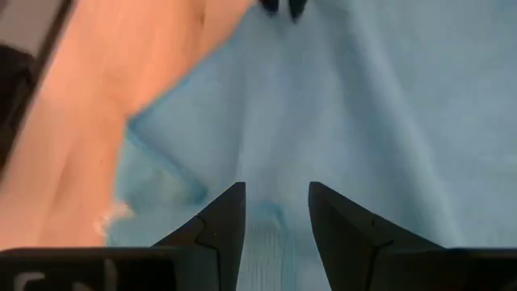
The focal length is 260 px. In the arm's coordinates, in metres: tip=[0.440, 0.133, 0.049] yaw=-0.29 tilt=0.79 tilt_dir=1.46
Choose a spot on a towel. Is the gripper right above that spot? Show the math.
Towel: at (266, 230)
Going straight down, the gripper lands at: (291, 214)
Offset right in the image ≈ -0.016 m
Offset up in the image ≈ -0.009 m
Image right, in the arm's axes = (cos(yaw), sin(yaw)) = (cos(-0.29), sin(-0.29)) = (0.958, -0.286)
Image up, in the arm's axes = (-sin(yaw), cos(yaw)) = (0.286, 0.958)
Move = offset right × image right + offset up × image up = -0.016 × (0.958, -0.286) + (-0.009) × (0.286, 0.958) = (-0.018, -0.004) m
New position = tip + move = (0.440, 0.133) + (-0.018, -0.004) = (0.422, 0.129) m
Length of the move = √((-0.018)² + (-0.004)²) = 0.018 m
Lined up (within 0.02 m)? 0.018 < 0.02, so yes
